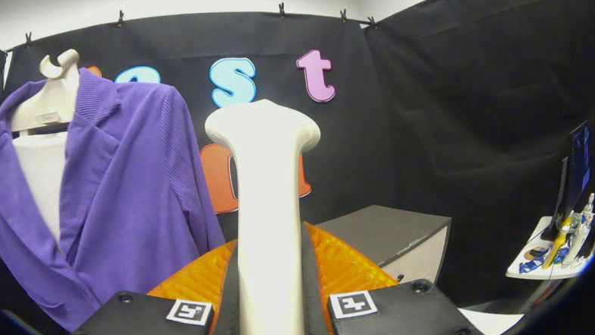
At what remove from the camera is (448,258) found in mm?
1156

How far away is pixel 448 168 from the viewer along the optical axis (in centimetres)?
113.8

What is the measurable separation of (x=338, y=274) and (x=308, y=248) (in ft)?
0.088

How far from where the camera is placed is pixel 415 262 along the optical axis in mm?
548

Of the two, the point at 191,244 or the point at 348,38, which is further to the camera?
the point at 348,38

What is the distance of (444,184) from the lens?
1169 millimetres

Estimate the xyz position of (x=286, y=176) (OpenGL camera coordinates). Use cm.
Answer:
(-0.6, -0.6, -14.7)

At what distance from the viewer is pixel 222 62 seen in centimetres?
96.0

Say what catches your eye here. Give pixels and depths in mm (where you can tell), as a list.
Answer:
- cluttered white shelf (547, 270)
- hanger (48, 96)
- grey cabinet (388, 232): 644 mm

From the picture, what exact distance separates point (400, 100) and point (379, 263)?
113.5 centimetres

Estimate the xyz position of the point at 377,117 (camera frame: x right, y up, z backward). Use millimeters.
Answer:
(438, 297, -1270)

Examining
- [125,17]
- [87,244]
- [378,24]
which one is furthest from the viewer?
[378,24]

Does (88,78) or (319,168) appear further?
(319,168)

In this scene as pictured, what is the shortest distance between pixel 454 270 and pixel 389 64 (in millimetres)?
1467

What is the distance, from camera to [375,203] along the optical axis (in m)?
1.288

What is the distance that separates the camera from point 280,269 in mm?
107

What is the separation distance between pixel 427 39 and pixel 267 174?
1395mm

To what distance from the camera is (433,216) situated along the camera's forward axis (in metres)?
0.684
